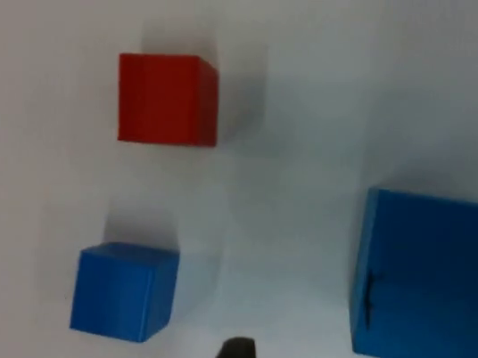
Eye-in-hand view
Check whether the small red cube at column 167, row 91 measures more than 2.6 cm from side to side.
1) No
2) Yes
2) Yes
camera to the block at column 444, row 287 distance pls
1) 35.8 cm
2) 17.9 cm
2) 17.9 cm
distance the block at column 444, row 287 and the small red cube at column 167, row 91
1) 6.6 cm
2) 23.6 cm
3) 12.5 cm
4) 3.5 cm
3) 12.5 cm
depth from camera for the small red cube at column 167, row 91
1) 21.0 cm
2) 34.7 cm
1) 21.0 cm
